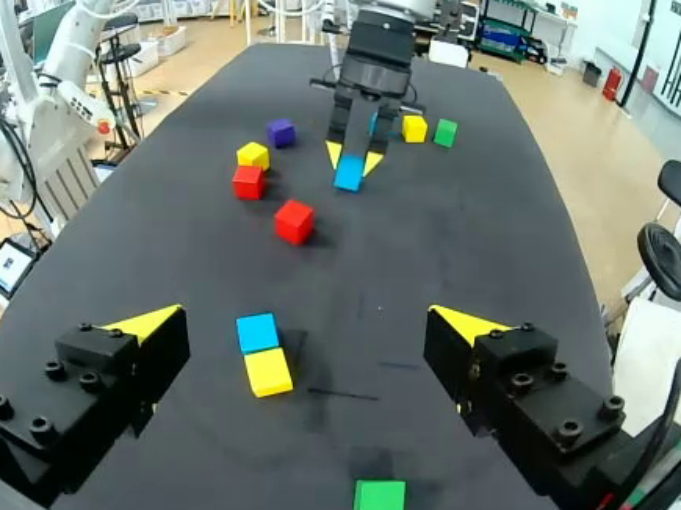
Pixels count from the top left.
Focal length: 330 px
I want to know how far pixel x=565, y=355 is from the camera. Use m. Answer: ~0.280 m
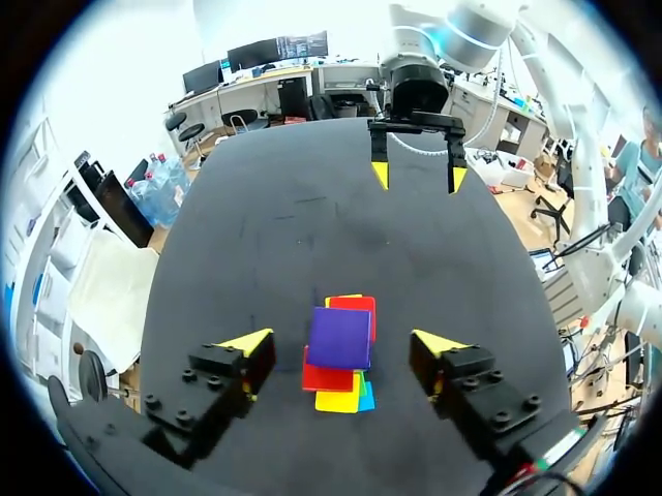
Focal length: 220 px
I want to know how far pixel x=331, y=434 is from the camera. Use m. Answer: ~0.176 m
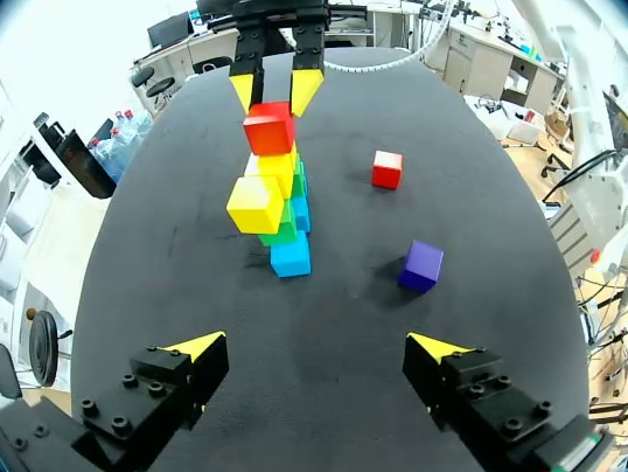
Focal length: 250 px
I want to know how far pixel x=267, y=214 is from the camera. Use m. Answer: ~0.161 m
